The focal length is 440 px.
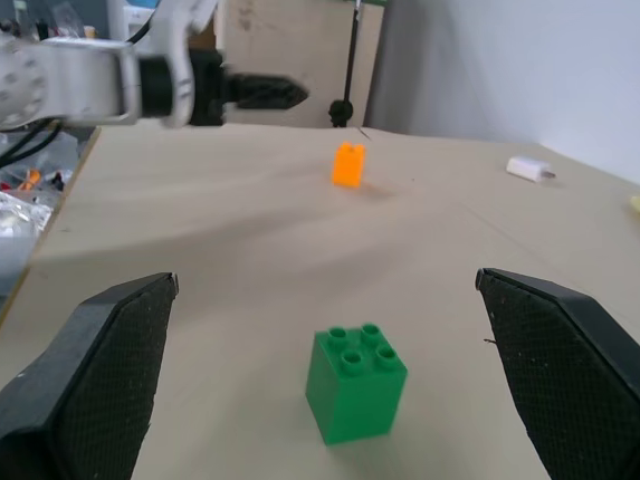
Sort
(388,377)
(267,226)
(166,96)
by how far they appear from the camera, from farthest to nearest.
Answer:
(267,226) > (166,96) > (388,377)

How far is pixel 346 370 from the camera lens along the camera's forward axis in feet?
0.609

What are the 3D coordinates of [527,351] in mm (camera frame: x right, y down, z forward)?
(39, 21, 83)

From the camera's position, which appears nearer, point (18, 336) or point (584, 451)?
point (584, 451)

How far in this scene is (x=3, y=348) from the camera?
230mm

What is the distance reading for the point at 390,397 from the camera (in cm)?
19.7

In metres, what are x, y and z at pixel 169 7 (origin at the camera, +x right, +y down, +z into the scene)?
(-0.107, -0.165, 0.309)

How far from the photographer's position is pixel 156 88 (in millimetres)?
313

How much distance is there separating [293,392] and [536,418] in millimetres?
168

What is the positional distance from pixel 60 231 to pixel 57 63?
5.44 inches

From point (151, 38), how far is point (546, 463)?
341 millimetres

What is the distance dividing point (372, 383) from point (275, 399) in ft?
0.203

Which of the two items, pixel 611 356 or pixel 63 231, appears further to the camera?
pixel 63 231

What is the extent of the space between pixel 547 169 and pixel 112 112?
61.1 cm

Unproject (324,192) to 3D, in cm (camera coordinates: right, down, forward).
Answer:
(0.5, -5.4, 50.4)

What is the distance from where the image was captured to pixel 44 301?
27.2 centimetres

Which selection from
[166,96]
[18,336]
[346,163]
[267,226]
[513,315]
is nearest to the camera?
[513,315]

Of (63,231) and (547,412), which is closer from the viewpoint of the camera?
(547,412)

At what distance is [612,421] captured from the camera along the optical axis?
0.202 ft

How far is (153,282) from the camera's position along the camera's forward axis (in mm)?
91

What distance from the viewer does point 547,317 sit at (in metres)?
0.077

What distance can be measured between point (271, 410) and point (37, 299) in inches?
6.72

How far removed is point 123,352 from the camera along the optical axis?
0.072 m
